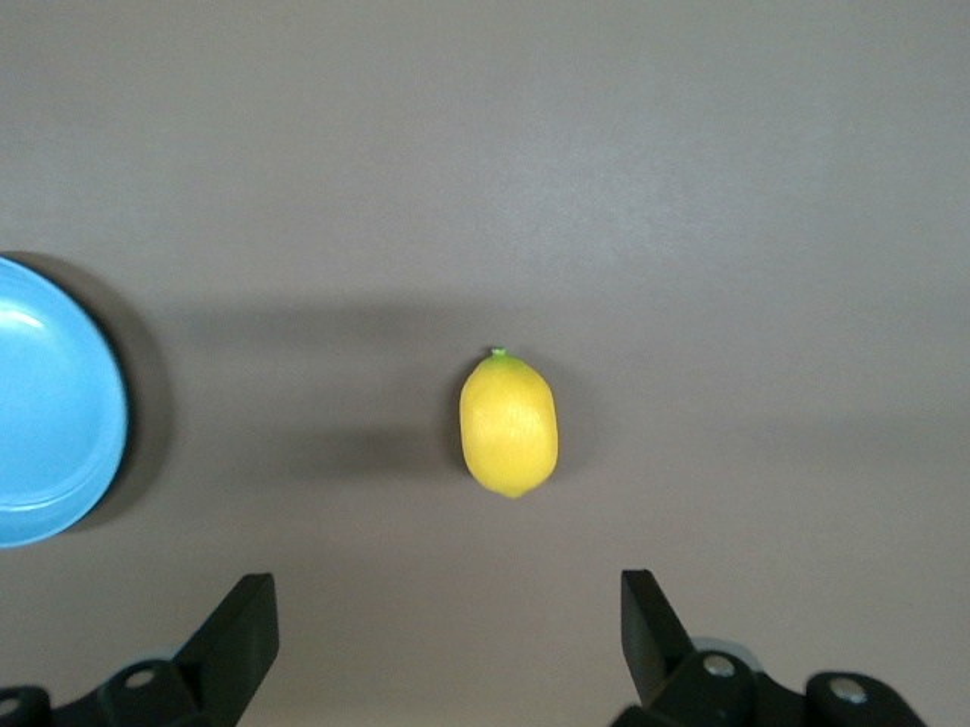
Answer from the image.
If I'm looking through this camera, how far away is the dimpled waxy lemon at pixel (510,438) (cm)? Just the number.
33.7

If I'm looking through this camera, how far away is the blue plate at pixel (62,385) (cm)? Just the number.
38.8

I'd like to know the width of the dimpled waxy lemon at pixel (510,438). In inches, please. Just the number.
2.2

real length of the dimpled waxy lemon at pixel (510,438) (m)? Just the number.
0.092

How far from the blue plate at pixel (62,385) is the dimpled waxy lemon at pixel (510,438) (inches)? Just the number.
11.9

